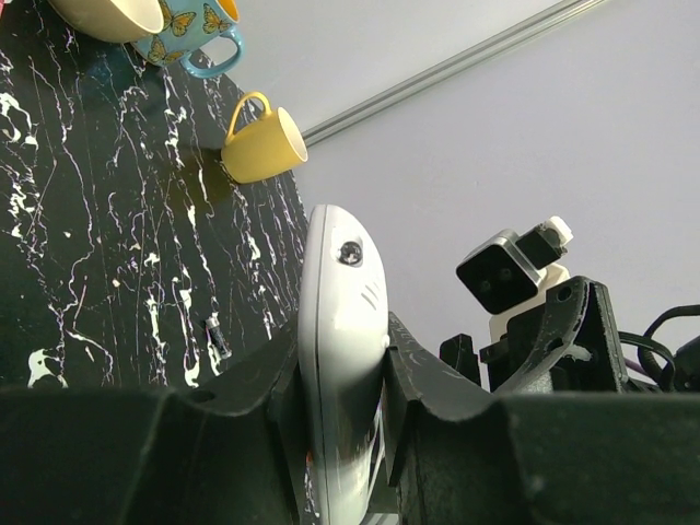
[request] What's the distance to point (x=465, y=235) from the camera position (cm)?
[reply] 81.2 cm
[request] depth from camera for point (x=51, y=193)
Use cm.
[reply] 30.7 cm
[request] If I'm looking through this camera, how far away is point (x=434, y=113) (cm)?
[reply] 88.2 cm
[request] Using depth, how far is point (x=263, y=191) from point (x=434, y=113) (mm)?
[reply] 417 mm
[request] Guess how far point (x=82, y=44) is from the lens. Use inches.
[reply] 15.9 in
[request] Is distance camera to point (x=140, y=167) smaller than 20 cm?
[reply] no
